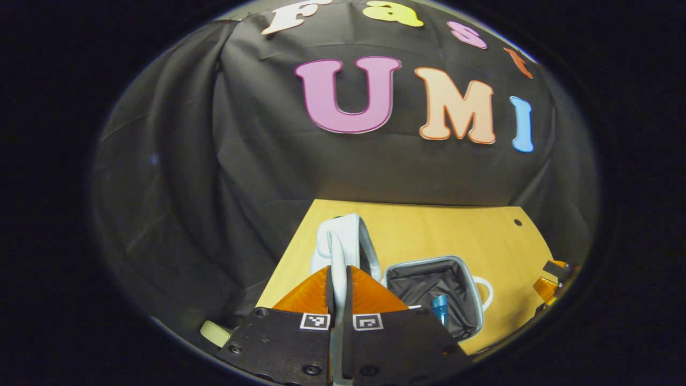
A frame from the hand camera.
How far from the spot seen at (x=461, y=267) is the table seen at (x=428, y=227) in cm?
About 24.5cm
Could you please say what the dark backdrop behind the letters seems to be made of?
It seems to be made of draped black fabric.
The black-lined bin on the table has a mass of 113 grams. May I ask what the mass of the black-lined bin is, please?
113 grams
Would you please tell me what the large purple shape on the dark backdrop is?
It is the letter U.
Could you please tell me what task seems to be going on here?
The gripper seems to be handling a white object beside an open bin on the table.
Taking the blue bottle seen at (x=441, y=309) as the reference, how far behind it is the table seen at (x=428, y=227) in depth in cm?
About 30.4cm
